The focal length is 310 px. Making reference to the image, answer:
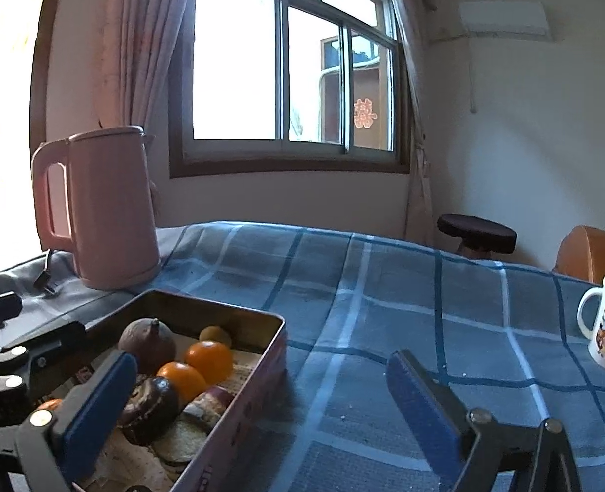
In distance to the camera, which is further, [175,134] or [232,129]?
[232,129]

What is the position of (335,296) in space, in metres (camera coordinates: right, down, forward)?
(0.041, 0.061, 0.369)

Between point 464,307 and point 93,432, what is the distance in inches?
15.38

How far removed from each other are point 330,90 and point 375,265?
168.2 centimetres

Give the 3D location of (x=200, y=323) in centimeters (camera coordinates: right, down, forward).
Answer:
(-9.8, 7.6, 27.8)

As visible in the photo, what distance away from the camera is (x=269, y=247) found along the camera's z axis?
0.44 m

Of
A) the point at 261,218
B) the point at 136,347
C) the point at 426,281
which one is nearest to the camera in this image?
the point at 136,347

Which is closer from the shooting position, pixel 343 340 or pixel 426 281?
pixel 343 340

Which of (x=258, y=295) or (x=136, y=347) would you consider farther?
(x=258, y=295)

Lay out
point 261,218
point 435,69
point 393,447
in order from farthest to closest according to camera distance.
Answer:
point 435,69 > point 261,218 > point 393,447

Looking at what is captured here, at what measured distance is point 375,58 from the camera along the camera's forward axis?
1.99m

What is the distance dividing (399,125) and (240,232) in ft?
7.07

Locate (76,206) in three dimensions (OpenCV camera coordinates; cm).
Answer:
(-30.9, -6.1, 33.4)

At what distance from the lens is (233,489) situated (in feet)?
0.43

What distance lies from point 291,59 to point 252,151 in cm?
62.0

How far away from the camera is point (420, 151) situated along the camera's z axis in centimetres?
226.5

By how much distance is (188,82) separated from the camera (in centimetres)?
105.6

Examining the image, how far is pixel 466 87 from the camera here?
2.03 metres

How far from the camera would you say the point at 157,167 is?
1056 millimetres

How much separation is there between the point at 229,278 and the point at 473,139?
2.48 meters

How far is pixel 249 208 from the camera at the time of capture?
4.619 feet

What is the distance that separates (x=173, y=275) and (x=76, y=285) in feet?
0.52

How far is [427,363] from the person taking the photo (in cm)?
26.3
